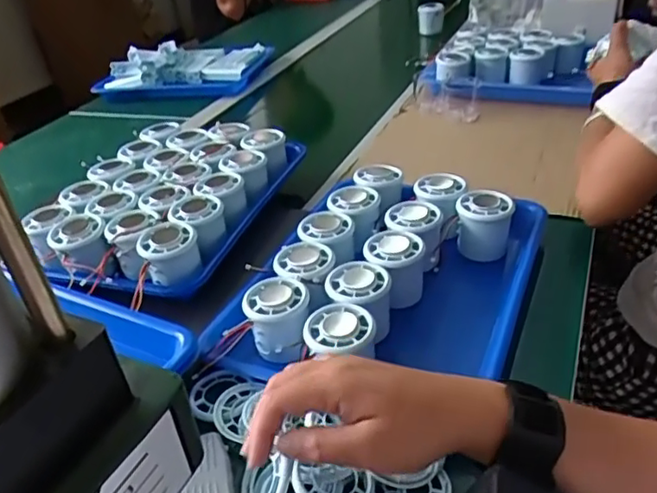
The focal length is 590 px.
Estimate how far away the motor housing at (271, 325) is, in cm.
50.0
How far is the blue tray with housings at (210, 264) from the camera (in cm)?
66.7
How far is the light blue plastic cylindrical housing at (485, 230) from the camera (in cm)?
58.9
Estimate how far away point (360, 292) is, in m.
0.486
